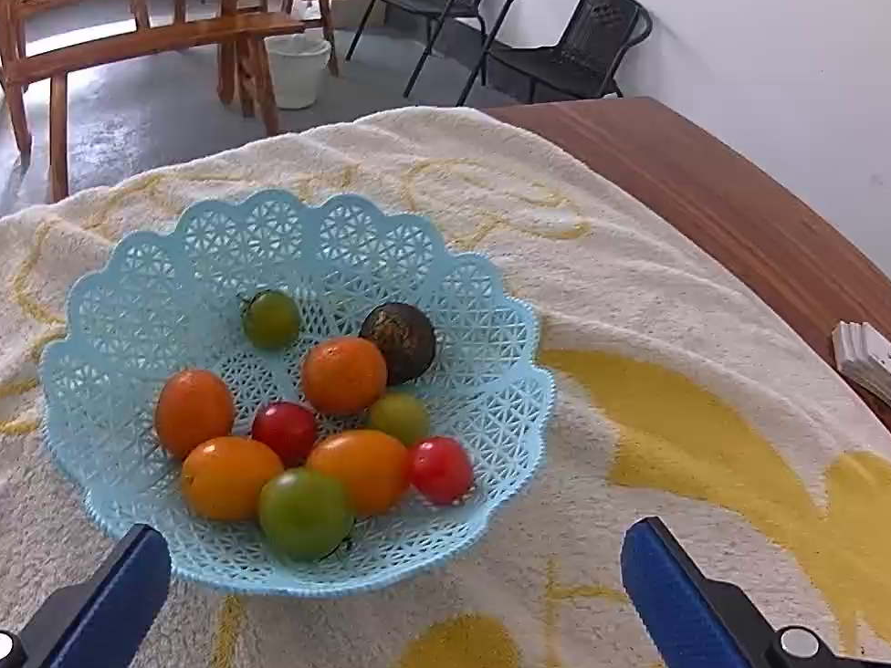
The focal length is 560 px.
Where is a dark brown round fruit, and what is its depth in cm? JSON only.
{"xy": [398, 329], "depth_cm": 26.7}
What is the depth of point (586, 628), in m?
0.21
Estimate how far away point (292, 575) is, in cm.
18.4
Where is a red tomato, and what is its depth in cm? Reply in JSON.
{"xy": [438, 462], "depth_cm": 21.2}
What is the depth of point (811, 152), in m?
1.40
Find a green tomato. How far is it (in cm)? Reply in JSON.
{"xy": [307, 515], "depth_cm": 18.8}
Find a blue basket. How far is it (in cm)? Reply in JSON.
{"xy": [164, 305], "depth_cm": 26.7}
